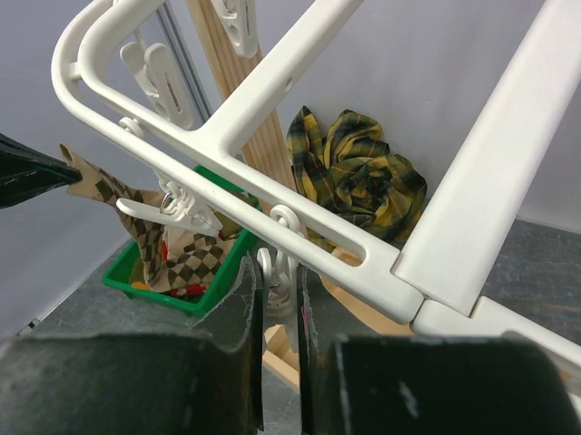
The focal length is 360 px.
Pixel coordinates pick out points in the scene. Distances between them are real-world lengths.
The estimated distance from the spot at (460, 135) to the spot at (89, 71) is 62.5 cm.
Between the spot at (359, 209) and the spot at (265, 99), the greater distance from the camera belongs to the spot at (359, 209).
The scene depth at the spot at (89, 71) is 15.2 cm.
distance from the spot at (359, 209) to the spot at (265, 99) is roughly 51.9 cm
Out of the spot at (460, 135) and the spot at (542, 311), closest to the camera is the spot at (542, 311).
